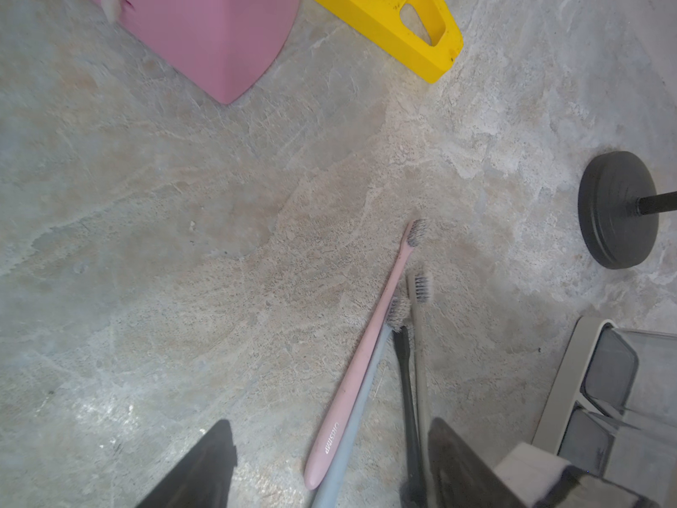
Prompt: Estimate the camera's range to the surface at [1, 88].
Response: ~13.0 centimeters

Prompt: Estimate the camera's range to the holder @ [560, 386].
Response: ~25.4 centimeters

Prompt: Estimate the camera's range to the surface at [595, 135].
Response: ~30.4 centimeters

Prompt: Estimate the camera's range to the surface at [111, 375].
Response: ~13.8 centimeters

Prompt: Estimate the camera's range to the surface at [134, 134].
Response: ~15.0 centimeters

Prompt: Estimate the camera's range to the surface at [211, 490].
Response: ~7.2 centimeters

